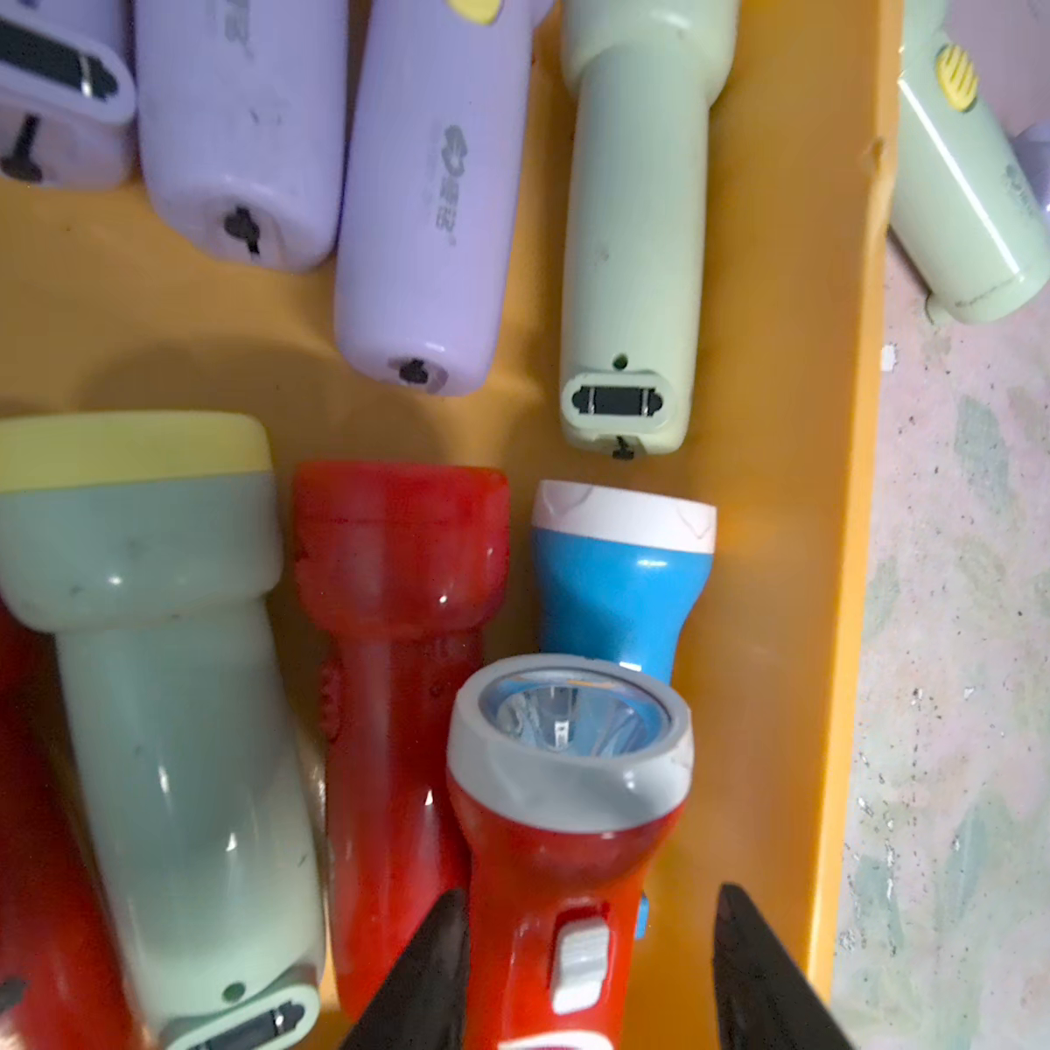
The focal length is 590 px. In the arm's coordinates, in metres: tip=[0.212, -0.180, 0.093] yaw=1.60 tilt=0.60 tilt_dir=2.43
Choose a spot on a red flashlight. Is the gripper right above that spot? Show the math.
Red flashlight: at (570, 819)
Spot straight below the gripper: (585, 887)
Error right in the image ≈ -0.004 m
Error up in the image ≈ 0.012 m
Image right, in the arm's axes = (cos(yaw), sin(yaw)) = (cos(1.60), sin(1.60)) = (-0.029, 1.000)
Image up, in the arm's axes = (-sin(yaw), cos(yaw)) = (-1.000, -0.029)
Move = error right * image right + error up * image up = -0.004 * (-0.029, 1.000) + 0.012 * (-1.000, -0.029) = (-0.012, -0.004) m
Goal = tip + move = (0.212, -0.180) + (-0.012, -0.004) = (0.200, -0.184) m
Length of the move = sqrt((-0.012)^2 + (-0.004)^2) = 0.013 m
Lined up (within 0.02 m)? 0.013 < 0.02, so yes
